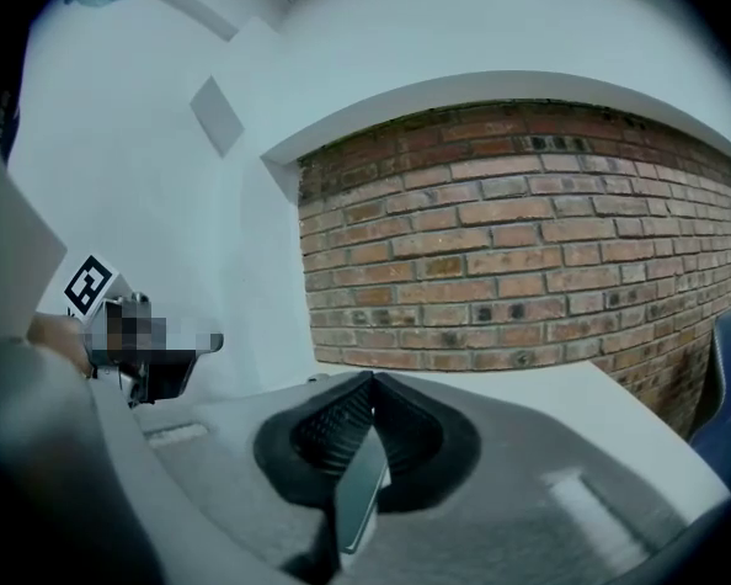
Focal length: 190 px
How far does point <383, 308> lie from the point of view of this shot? about 50 centimeters
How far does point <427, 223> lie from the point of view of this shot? about 43 centimeters
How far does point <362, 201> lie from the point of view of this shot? about 50 centimeters
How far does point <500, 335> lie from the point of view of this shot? about 39 centimeters
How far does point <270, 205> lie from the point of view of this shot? about 50 centimeters
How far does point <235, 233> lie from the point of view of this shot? about 43 centimeters
